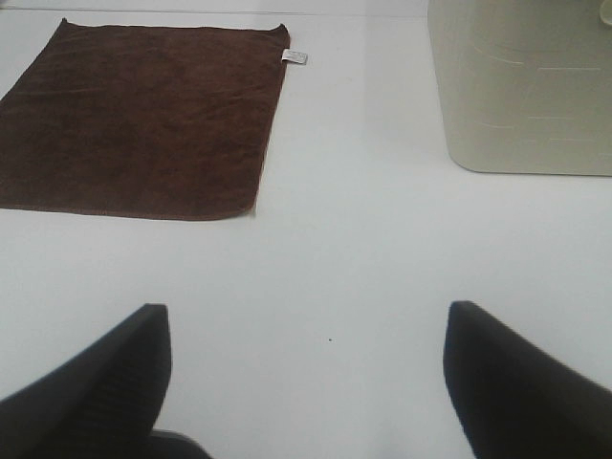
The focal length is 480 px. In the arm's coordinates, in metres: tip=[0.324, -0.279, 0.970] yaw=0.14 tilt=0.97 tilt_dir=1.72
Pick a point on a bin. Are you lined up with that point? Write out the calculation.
Bin: pixel (521, 86)
Going straight down, the gripper lands: below the image
Gap right in the image: about 0.175 m
Gap up in the image: about 0.257 m
Image right, in the arm's axes = (cos(yaw), sin(yaw)) = (cos(0.14), sin(0.14)) = (0.990, 0.140)
Image up, in the arm's axes = (-sin(yaw), cos(yaw)) = (-0.140, 0.990)
Move = gap right * image right + gap up * image up = 0.175 * (0.990, 0.140) + 0.257 * (-0.140, 0.990) = (0.137, 0.279) m
Goal = tip + move = (0.324, -0.279) + (0.137, 0.279) = (0.461, 0.000) m
Distance to move = sqrt(0.137^2 + 0.279^2) = 0.311 m
Lined up (within 0.02 m)? 0.311 >= 0.02, so no
